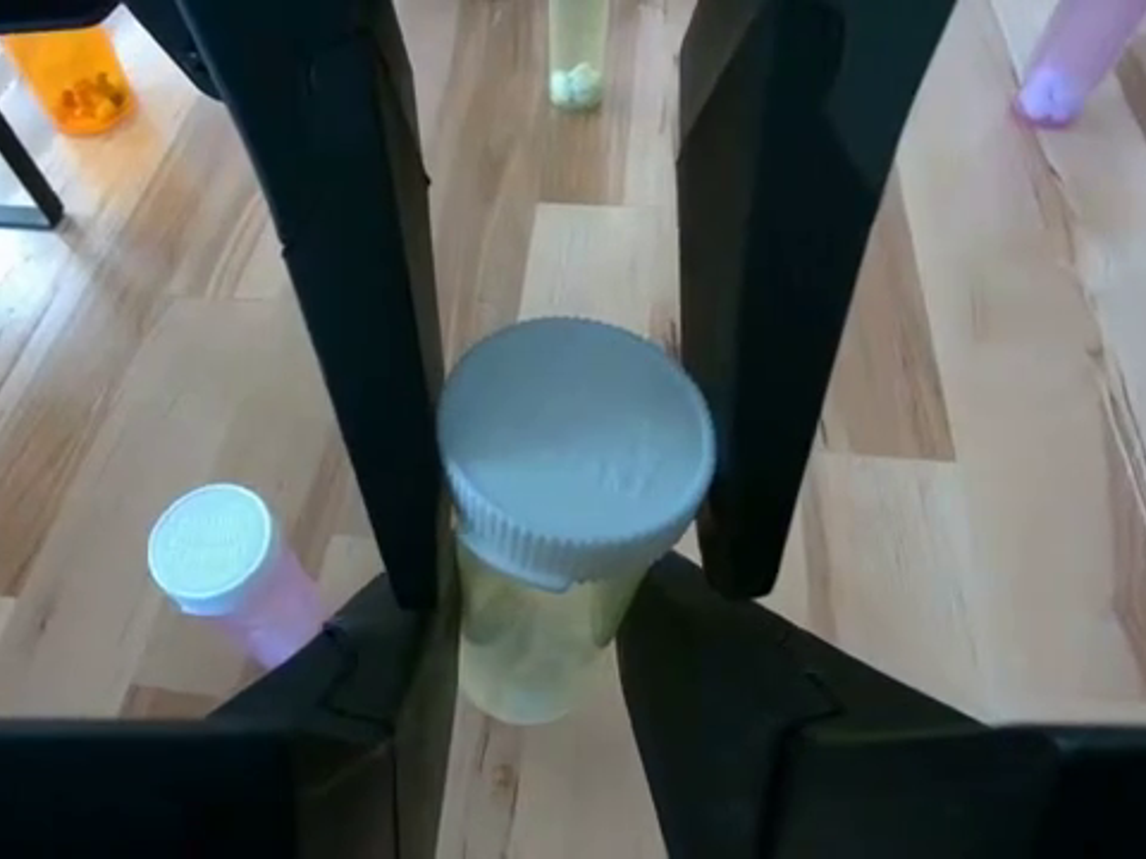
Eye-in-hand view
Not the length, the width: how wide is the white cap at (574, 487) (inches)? about 1.0 in
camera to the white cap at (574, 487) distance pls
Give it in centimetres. about 6.9 cm
